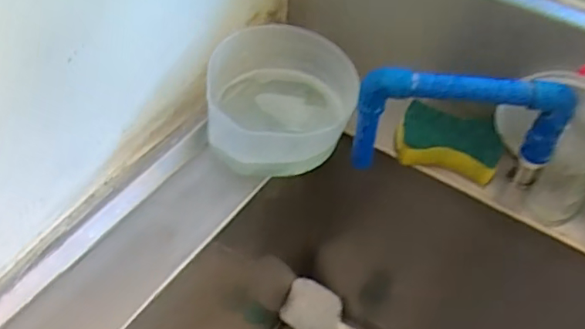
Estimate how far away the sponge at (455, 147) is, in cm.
54.6
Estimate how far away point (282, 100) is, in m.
0.49
